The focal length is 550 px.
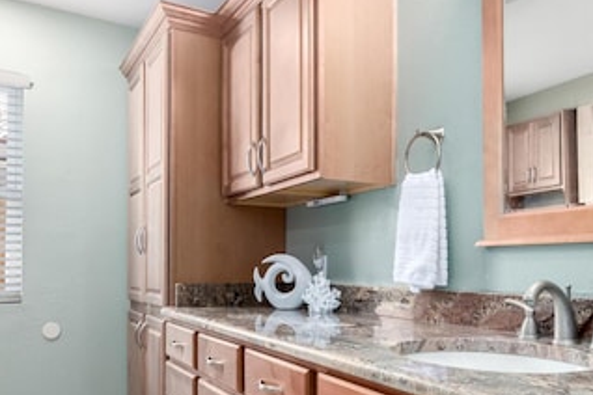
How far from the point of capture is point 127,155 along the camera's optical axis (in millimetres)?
3542

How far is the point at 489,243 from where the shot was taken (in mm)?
1528

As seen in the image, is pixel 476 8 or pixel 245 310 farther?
pixel 245 310

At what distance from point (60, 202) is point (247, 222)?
1.22 metres

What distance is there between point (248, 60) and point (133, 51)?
3.37 ft

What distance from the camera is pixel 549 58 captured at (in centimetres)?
143

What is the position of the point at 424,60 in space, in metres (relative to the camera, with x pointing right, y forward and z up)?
(0.46, 1.95, 0.47)

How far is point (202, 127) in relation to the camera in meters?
2.80

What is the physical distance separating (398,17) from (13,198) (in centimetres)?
236

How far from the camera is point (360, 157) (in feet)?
6.62

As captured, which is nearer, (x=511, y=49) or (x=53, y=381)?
(x=511, y=49)

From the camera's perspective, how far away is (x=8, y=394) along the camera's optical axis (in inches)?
125

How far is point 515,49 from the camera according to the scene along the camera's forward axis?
1554mm

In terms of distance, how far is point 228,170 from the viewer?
8.99 feet

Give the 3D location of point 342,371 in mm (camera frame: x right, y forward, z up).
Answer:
(95, 1092, -357)

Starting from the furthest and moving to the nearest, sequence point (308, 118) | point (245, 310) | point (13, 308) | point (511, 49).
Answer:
point (13, 308) > point (245, 310) > point (308, 118) > point (511, 49)

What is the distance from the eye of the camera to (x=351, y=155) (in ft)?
6.57

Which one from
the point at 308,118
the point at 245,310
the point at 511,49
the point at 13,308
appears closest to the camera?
the point at 511,49

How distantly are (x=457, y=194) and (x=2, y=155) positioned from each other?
2640 mm

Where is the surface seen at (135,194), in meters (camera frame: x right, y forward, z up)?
(-0.88, 3.33, -0.01)

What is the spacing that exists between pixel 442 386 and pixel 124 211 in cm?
300

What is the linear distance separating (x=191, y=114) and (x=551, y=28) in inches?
69.7

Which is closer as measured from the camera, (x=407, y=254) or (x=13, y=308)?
(x=407, y=254)
